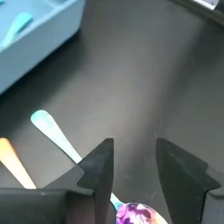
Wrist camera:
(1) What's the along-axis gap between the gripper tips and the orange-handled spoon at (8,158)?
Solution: 8.4 centimeters.
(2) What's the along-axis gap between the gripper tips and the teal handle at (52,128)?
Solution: 12.2 centimeters.
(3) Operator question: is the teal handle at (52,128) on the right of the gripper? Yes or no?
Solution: No.
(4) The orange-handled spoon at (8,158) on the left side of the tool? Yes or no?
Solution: Yes.
